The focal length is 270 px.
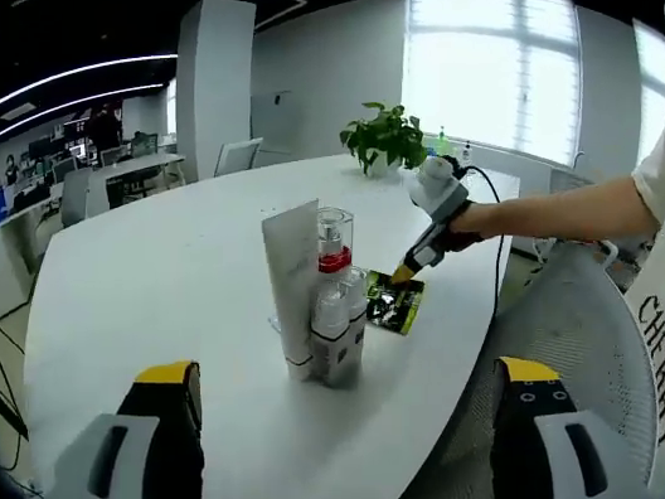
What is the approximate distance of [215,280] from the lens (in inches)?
16.80

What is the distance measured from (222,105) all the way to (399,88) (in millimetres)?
1892

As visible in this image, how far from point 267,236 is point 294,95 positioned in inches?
133.75

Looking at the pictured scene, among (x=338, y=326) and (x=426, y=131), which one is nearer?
(x=338, y=326)

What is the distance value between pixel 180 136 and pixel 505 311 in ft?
10.777

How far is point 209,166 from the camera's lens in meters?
2.613

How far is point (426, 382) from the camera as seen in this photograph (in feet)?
0.845

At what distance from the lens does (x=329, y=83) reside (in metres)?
2.627

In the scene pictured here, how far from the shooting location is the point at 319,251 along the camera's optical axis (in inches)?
9.38

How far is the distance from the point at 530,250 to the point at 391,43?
246.0cm

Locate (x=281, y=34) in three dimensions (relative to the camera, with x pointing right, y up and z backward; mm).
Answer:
(-745, 2894, -2695)

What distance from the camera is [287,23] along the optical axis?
2574mm

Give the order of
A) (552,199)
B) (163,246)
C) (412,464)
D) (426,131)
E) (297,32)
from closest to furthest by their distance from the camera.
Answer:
(412,464)
(552,199)
(163,246)
(426,131)
(297,32)

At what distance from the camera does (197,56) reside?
191.5 cm

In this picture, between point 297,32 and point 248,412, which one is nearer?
point 248,412

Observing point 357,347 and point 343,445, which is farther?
point 357,347

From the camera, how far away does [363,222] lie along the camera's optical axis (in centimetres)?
66.0

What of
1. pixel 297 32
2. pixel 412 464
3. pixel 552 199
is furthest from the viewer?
pixel 297 32

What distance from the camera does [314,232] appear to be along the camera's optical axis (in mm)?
214

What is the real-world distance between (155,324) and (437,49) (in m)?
2.841

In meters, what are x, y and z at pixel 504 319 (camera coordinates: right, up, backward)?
(0.239, -0.100, -0.307)

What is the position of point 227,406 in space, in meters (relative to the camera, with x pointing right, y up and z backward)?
(-0.111, -0.162, -0.226)

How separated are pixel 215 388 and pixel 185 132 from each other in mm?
3023
